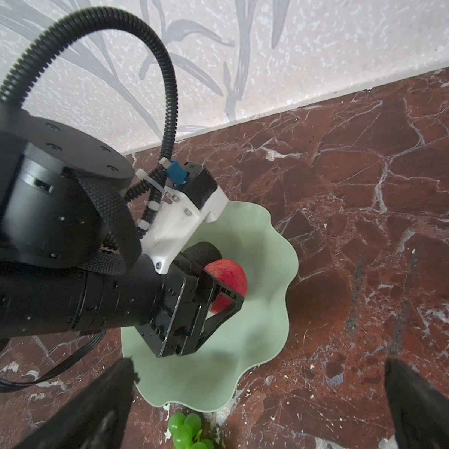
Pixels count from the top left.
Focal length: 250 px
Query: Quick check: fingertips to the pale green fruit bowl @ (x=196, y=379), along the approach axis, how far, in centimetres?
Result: 10.7 centimetres.
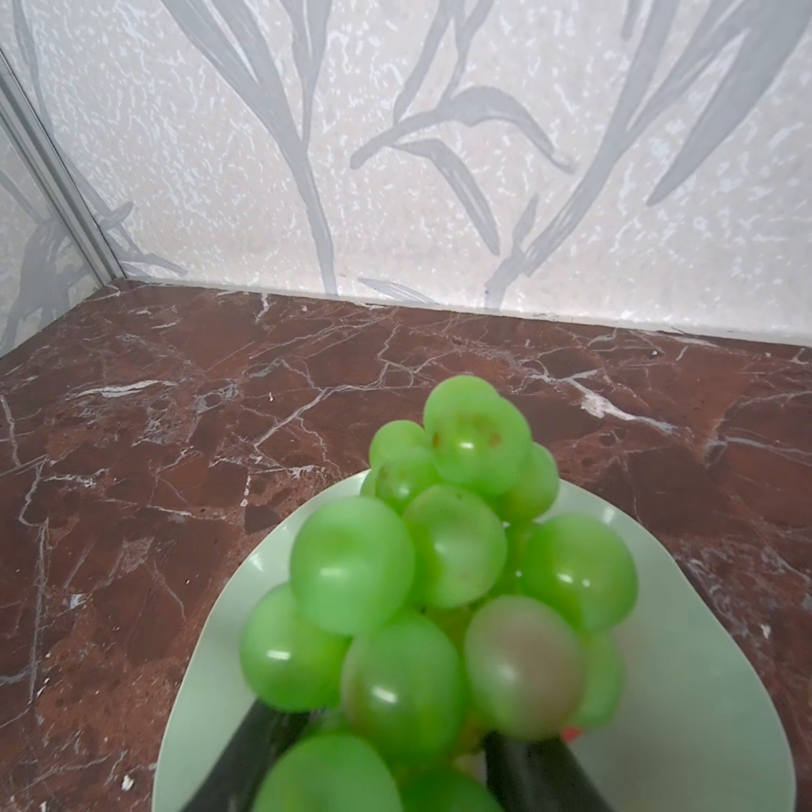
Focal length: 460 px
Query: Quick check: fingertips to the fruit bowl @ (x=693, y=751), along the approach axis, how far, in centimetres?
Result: 3.7 centimetres.
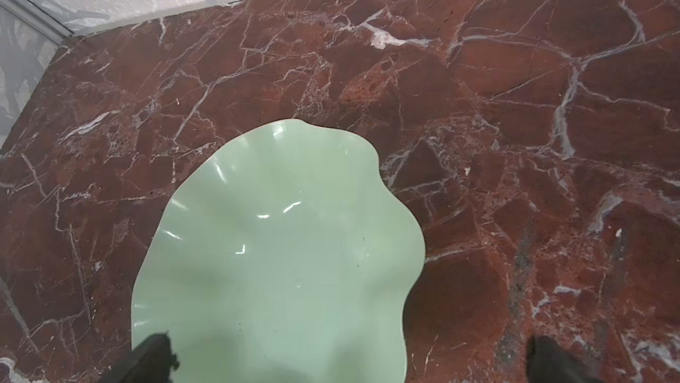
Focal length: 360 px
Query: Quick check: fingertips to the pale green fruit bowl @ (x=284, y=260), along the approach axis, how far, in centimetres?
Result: 17.4 centimetres.
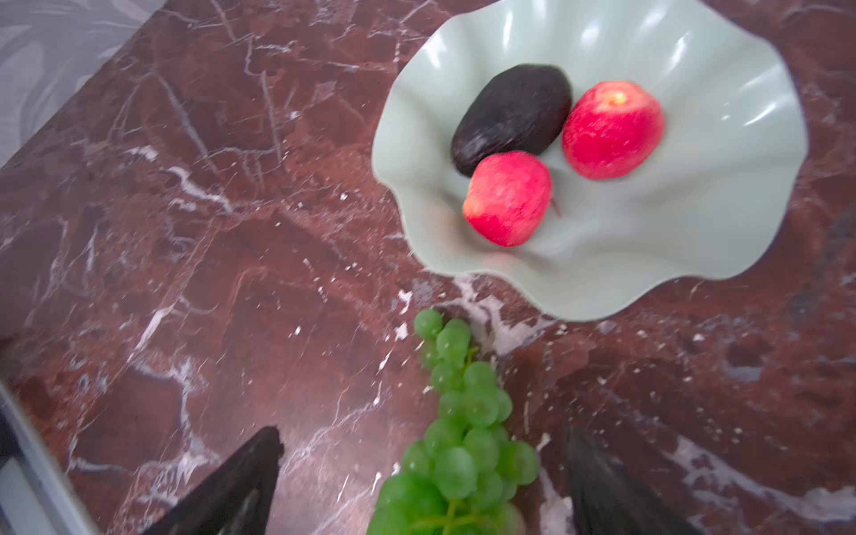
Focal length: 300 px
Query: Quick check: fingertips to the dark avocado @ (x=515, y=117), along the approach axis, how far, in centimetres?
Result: 15.6 centimetres.
